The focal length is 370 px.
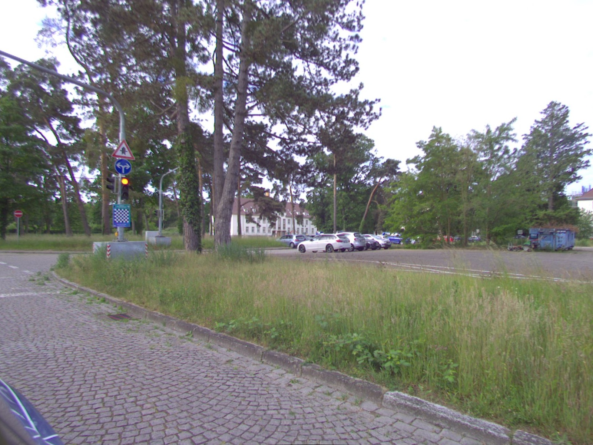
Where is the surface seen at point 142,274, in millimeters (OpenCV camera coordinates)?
(-4124, 1359, 10146)

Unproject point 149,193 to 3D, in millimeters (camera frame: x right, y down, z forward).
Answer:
(-17919, -3442, 46119)

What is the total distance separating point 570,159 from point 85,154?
270 ft

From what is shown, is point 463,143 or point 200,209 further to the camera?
point 463,143

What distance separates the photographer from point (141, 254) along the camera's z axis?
1300cm

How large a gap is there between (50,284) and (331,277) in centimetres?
863

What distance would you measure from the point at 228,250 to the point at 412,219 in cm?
2175

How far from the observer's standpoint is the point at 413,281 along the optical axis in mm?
7534

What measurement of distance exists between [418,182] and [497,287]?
24.3m

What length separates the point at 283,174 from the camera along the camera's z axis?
22.1m

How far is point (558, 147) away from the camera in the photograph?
75.9m

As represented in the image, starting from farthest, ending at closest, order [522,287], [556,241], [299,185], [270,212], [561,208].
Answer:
[561,208] > [270,212] > [556,241] > [299,185] > [522,287]

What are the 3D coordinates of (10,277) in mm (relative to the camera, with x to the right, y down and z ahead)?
(-9739, 1814, 13075)

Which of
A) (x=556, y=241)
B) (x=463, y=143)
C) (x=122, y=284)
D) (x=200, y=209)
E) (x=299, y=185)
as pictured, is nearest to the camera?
(x=122, y=284)

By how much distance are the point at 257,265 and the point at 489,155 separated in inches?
942

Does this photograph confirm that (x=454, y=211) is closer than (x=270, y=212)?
Yes

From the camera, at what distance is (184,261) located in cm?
1435

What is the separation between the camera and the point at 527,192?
2814cm

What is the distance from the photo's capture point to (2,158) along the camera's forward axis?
37.9 m

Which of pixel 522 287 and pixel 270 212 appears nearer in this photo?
pixel 522 287

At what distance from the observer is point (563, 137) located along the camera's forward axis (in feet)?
243

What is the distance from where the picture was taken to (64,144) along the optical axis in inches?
1578

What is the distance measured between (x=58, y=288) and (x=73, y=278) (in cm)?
48
